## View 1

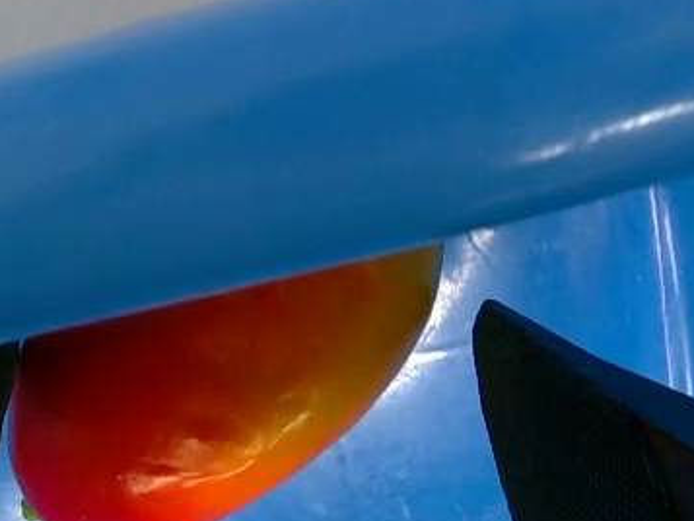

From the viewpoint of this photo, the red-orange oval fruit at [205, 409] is 13 centimetres away.
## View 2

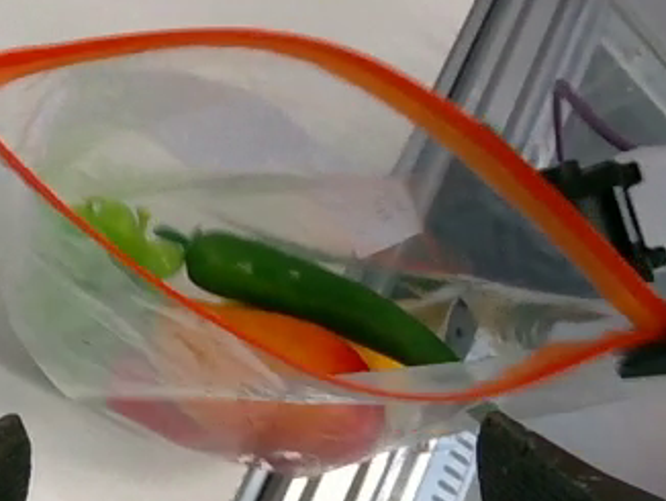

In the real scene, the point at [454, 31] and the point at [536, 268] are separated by 41 centimetres, point to point.
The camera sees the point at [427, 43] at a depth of 60 centimetres.
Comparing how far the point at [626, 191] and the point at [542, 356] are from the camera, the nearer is the point at [542, 356].
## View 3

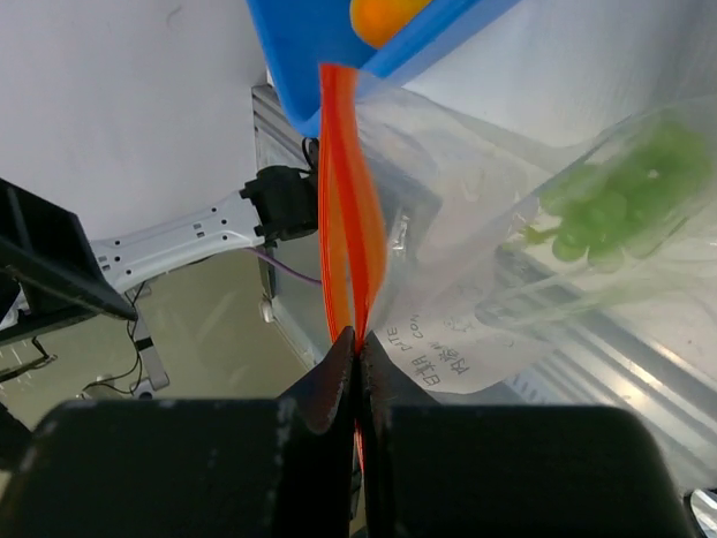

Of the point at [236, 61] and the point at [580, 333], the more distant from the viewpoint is the point at [236, 61].
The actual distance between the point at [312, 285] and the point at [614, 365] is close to 57 centimetres.
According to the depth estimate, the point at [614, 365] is 39 centimetres from the camera.
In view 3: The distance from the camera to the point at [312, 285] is 85 centimetres.
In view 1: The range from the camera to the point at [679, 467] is 9 centimetres.
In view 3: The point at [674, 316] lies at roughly 33 centimetres from the camera.
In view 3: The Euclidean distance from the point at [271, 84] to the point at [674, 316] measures 68 centimetres.
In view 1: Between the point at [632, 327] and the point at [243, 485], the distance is 12 centimetres.
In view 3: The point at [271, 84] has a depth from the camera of 76 centimetres.
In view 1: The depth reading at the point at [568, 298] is 21 centimetres.
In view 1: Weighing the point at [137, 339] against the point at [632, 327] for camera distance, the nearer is the point at [137, 339].
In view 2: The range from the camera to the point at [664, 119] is 74 centimetres.
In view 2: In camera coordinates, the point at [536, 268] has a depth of 24 centimetres.
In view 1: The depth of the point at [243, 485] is 13 centimetres.
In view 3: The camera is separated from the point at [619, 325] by 37 centimetres.
